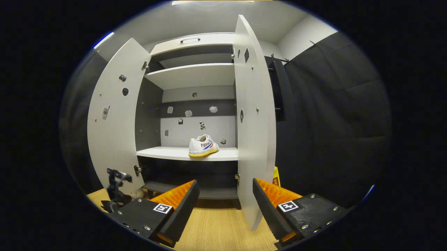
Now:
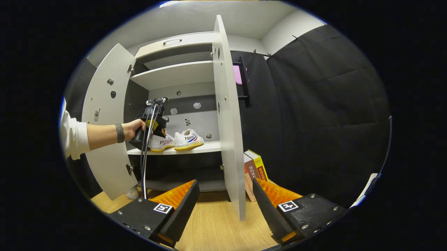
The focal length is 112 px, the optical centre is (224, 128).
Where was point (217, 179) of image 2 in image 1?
[229, 187]
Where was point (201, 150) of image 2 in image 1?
[217, 158]
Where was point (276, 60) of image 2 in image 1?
[294, 66]
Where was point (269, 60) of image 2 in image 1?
[287, 65]
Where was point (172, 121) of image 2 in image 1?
[186, 123]
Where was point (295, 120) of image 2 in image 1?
[310, 129]
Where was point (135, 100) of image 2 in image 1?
[149, 100]
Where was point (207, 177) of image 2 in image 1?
[219, 185]
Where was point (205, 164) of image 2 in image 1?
[219, 172]
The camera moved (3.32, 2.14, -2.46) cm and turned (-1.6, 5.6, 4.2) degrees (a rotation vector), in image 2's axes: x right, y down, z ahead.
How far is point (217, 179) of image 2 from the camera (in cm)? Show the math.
Same point in image 1: (229, 187)
Lens distortion: too large to triangulate
Depth ≈ 49.4 cm
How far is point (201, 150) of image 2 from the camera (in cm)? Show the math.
Same point in image 1: (217, 158)
Lens distortion: too large to triangulate
Depth ≈ 43.5 cm
